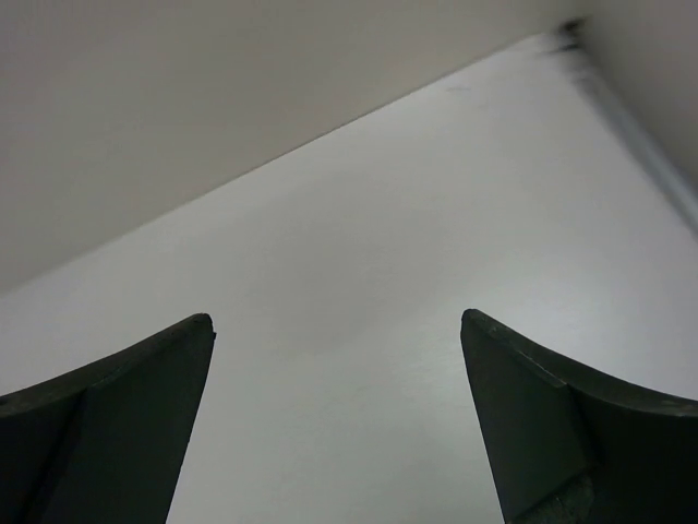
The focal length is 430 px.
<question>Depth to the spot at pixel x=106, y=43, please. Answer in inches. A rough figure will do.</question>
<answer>Estimated at 13 in.</answer>
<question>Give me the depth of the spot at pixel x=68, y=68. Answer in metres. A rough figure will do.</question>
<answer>0.34 m, roughly.</answer>
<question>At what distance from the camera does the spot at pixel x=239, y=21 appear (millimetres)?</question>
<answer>355 mm or so.</answer>
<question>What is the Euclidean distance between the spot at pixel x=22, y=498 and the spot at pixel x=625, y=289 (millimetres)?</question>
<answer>~423 mm</answer>
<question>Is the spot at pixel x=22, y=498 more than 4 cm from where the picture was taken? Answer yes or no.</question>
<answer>yes</answer>
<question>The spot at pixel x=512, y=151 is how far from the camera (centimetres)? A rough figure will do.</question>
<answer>Looks like 45 cm.</answer>
